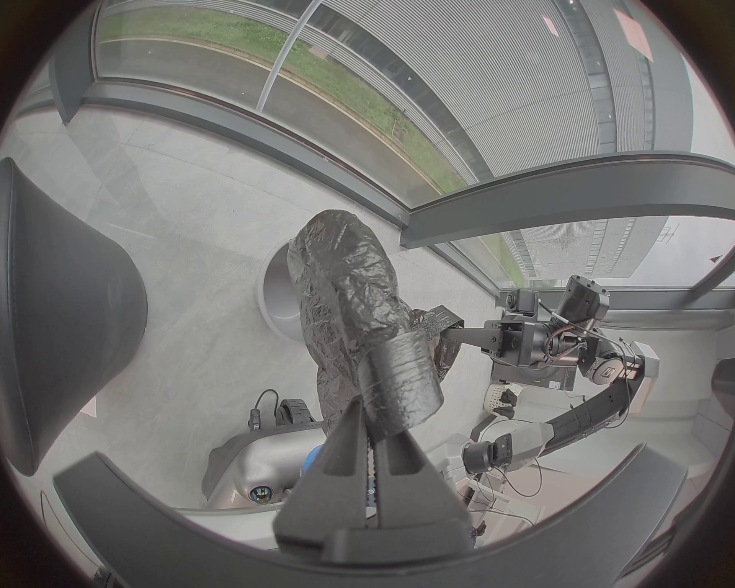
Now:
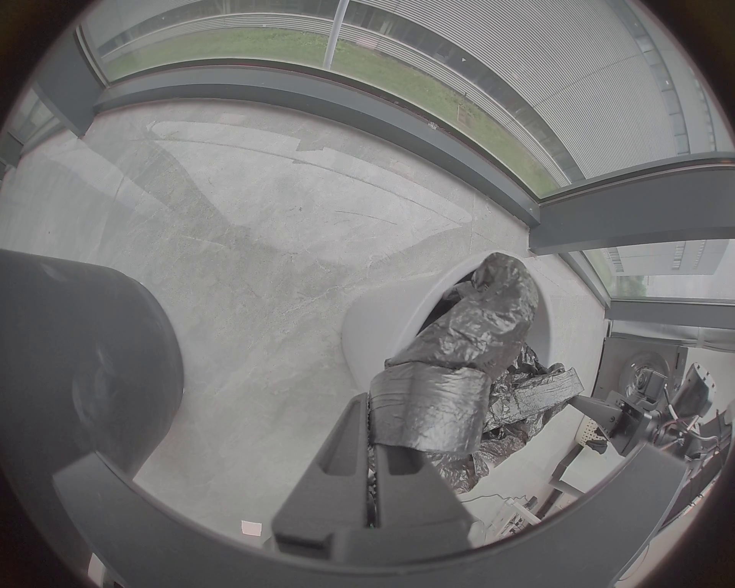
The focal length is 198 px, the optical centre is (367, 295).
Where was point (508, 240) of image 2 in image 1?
[380, 237]
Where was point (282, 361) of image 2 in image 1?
[216, 305]
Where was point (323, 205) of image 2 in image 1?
[247, 209]
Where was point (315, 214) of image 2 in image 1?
[242, 214]
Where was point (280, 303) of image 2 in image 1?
[217, 267]
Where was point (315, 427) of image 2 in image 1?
[236, 356]
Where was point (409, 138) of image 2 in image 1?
[307, 167]
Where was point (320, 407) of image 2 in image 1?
[240, 340]
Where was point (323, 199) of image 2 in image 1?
[247, 205]
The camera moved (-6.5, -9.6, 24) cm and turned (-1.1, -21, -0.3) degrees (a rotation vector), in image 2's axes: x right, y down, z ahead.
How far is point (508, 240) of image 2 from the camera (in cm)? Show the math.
Match in image 1: (380, 237)
Lens distortion: too large to triangulate
Depth by eye: about 48.4 cm
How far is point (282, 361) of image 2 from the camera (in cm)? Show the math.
Match in image 1: (216, 305)
Lens distortion: too large to triangulate
Depth by eye: about 31.1 cm
